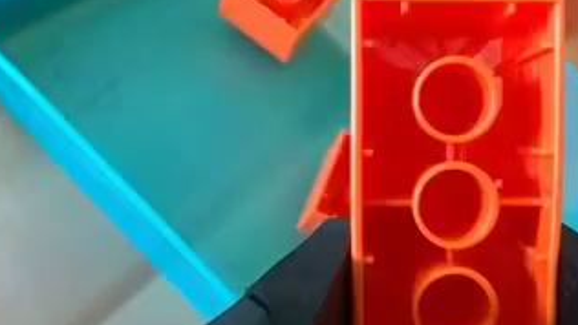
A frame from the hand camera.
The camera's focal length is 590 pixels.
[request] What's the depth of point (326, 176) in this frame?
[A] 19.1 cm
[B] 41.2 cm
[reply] [A]
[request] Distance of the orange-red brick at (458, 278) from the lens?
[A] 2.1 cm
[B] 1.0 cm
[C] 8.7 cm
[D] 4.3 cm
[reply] [C]
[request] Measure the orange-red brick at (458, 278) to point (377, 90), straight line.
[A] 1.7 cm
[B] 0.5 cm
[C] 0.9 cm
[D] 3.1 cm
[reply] [D]
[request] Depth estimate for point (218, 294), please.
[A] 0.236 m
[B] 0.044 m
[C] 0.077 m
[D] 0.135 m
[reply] [D]
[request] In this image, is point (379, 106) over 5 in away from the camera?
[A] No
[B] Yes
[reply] [A]
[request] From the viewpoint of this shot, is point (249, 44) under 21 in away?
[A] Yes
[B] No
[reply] [A]
